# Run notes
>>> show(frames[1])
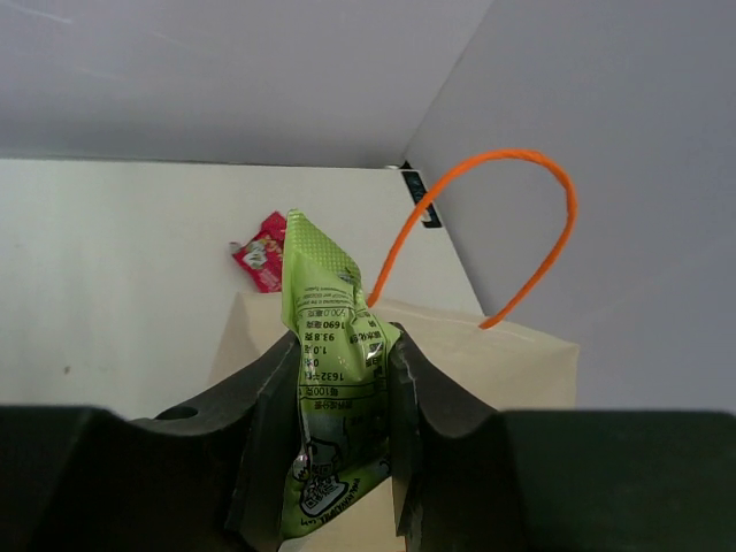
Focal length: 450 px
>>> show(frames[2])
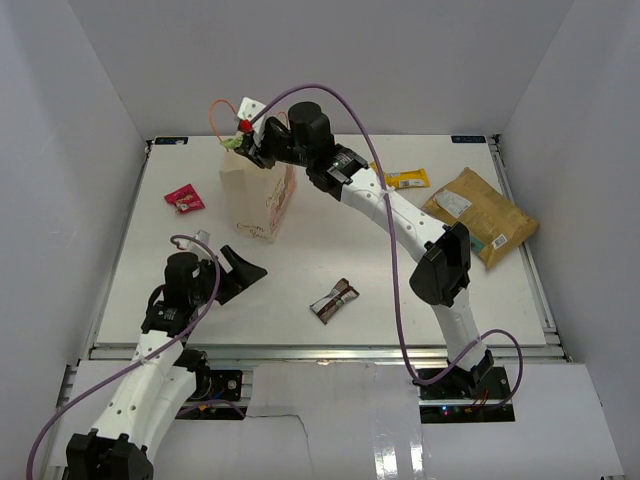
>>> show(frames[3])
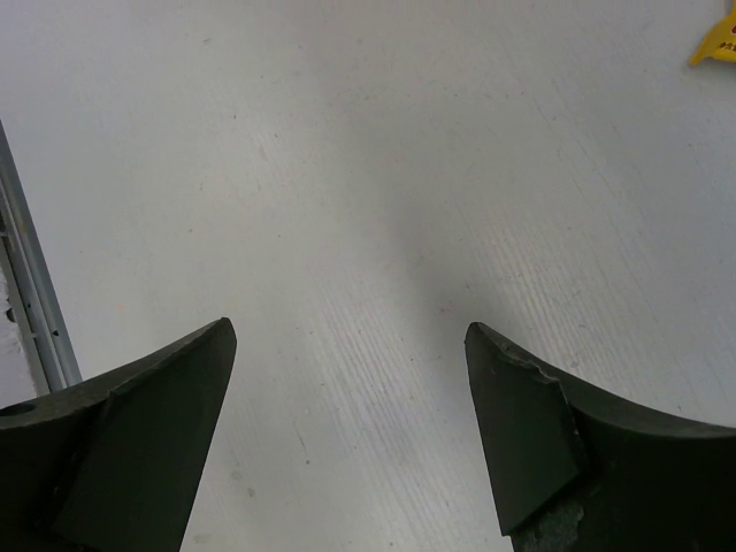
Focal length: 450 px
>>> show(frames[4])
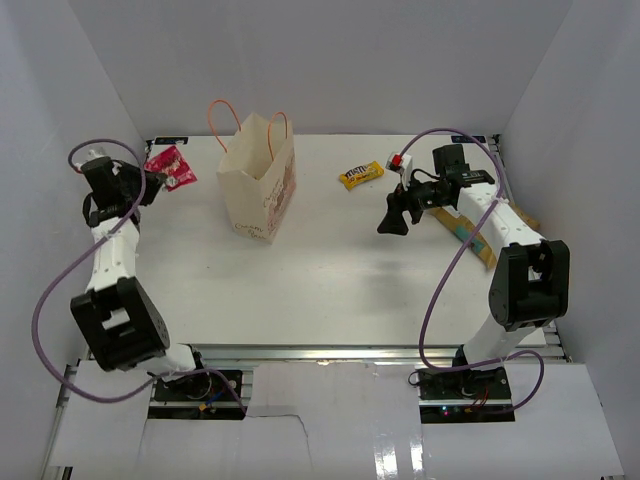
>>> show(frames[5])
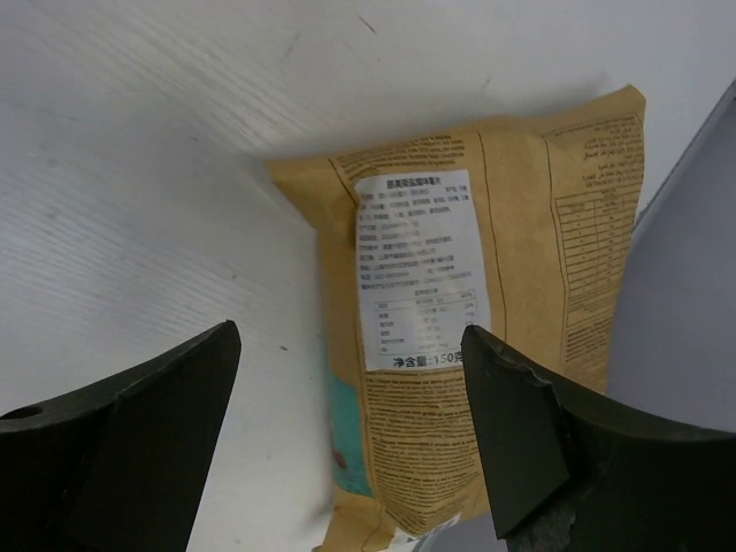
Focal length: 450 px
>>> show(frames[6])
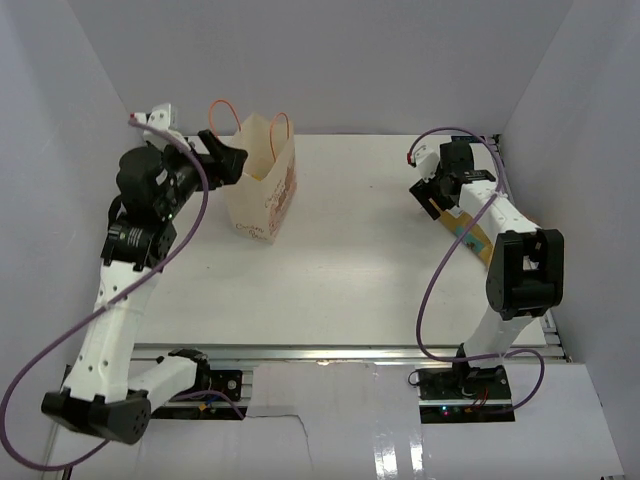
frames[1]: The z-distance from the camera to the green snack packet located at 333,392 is 11 centimeters.
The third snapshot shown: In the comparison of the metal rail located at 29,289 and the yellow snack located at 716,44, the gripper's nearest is the yellow snack.
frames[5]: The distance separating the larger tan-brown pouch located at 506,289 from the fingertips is 9 centimeters.
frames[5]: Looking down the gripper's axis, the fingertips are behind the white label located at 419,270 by 5 centimeters.
